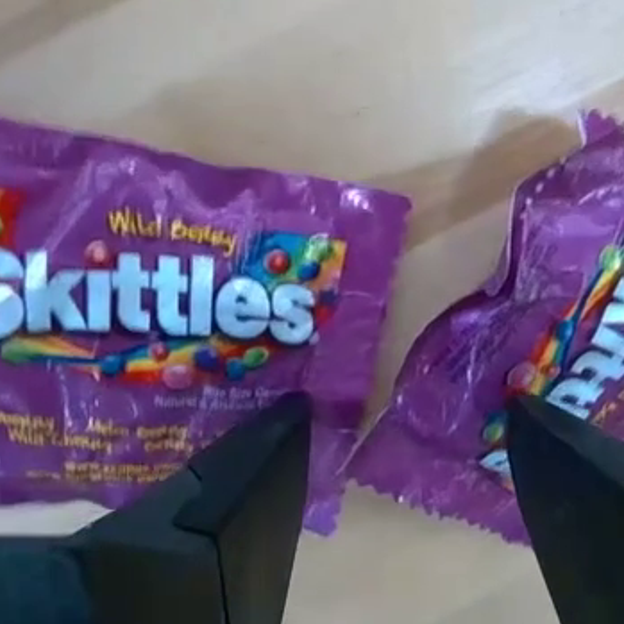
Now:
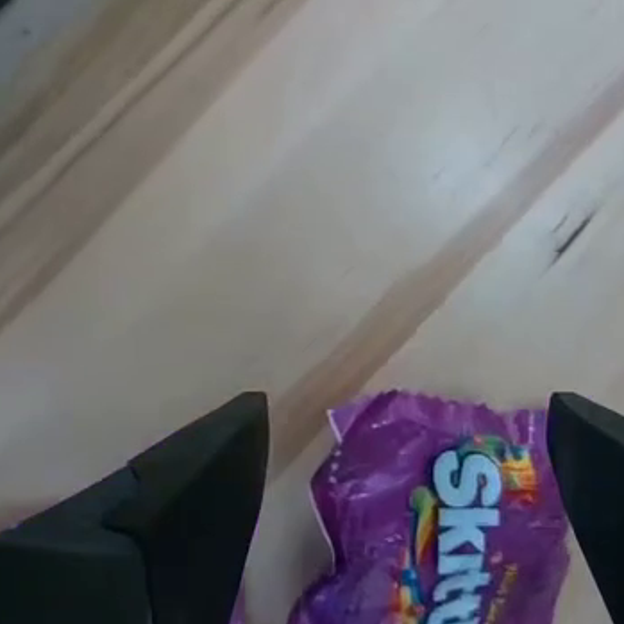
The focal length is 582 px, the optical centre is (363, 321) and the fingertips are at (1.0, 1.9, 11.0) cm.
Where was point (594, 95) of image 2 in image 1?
out of view
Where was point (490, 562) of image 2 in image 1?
out of view
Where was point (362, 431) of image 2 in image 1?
[576, 167]
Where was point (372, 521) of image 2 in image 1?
[555, 259]
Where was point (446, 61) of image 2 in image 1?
out of view
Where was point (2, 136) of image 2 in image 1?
out of view
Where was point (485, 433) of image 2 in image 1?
out of view
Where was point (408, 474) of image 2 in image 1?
[608, 228]
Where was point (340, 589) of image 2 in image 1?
[495, 314]
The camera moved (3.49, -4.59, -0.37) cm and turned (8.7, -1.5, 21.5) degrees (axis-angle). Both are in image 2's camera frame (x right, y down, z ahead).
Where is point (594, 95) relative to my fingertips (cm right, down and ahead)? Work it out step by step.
In image 1: out of view, so can't triangulate
Estimated depth ≈ 12.6 cm
Right of the camera = (x − centre x) × depth / focal length = (594 − 363) × 12.6 / 582 = 5.0 cm
Down from the camera = (y − centre y) × depth / focal length = (95 − 321) × 12.6 / 582 = -4.9 cm
Offset = (right, down, depth) − fingertips = (5.0, -4.9, 12.6) − (1.0, 1.9, 11.0) = (4.0, -6.8, 1.6) cm
Would the fingertips close on that exact spot? no
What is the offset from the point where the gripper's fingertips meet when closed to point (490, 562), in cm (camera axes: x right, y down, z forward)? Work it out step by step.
In image 1: out of view, so can't triangulate
Estimated depth ≈ 11.8 cm
Right of the camera = (x − centre x) × depth / focal length = (490 − 363) × 11.8 / 582 = 2.6 cm
Down from the camera = (y − centre y) × depth / focal length = (562 − 321) × 11.8 / 582 = 4.9 cm
Offset = (right, down, depth) − fingertips = (2.6, 4.9, 11.8) − (1.0, 1.9, 11.0) = (1.6, 3.0, 0.8) cm
Would the fingertips close on that exact spot? no
